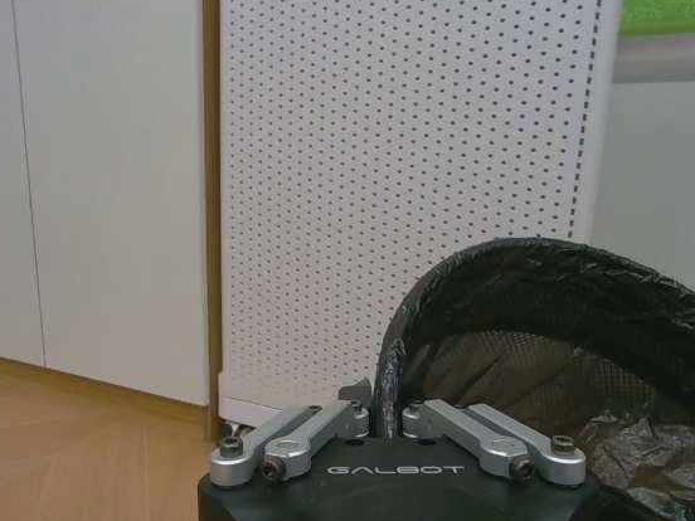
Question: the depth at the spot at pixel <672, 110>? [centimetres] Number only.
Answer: 86.5

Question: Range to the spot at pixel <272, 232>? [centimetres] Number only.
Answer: 81.3

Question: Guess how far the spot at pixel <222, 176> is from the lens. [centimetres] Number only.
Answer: 83.9

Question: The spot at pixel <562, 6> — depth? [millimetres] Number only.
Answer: 607

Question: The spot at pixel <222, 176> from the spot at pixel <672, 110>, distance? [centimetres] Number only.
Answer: 78.8

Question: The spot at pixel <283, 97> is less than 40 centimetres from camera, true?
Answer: No.

